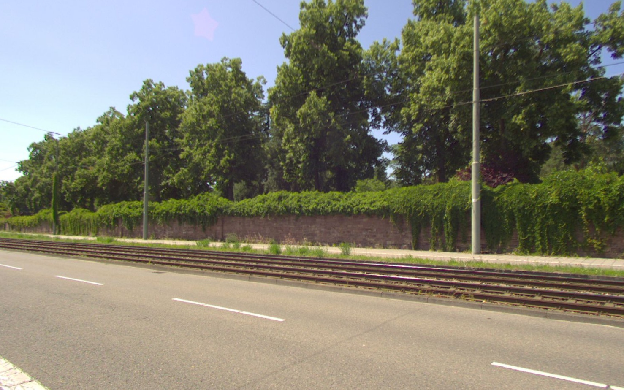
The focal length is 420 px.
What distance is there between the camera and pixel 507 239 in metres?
18.5

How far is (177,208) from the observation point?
33.2m

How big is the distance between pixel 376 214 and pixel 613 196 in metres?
10.1

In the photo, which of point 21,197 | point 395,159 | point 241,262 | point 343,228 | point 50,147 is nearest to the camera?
point 241,262

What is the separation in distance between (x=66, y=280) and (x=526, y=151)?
18841mm

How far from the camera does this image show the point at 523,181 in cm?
1970

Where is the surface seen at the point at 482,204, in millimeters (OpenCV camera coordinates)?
(7636, 401, 19094)

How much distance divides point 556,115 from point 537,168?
345 centimetres

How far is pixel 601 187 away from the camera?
16.4 m

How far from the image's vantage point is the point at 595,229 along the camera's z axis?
16.7 m

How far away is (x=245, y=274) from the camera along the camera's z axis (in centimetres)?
1312

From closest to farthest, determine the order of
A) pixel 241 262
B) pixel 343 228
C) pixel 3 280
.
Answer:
pixel 3 280, pixel 241 262, pixel 343 228

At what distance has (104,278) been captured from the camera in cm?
1164

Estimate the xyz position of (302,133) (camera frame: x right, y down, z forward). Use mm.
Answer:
(-600, -3861, 27309)

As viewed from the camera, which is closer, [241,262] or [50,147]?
[241,262]

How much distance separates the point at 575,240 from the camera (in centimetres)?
1695

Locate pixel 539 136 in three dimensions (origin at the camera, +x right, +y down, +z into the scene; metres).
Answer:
(12.04, -2.99, 22.79)

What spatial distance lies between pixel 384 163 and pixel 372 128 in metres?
2.70

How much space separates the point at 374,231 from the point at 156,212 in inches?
817

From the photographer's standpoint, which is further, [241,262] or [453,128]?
[453,128]

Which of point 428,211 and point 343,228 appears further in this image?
point 343,228

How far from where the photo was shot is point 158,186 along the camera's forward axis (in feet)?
135

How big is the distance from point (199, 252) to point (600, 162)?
40.5m
